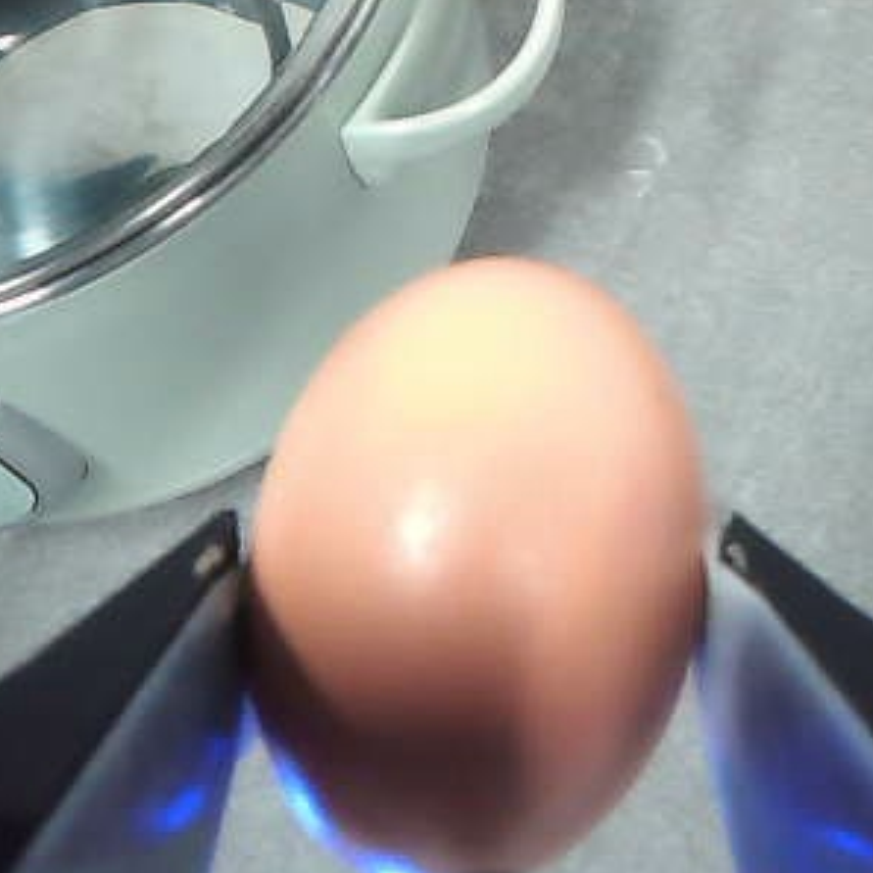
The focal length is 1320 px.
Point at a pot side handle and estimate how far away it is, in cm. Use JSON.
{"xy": [380, 145], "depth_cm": 28.9}
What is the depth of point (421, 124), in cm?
28.6
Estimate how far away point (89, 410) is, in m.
0.301
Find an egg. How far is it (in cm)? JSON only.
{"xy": [480, 557], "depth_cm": 10.4}
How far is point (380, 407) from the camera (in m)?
0.113
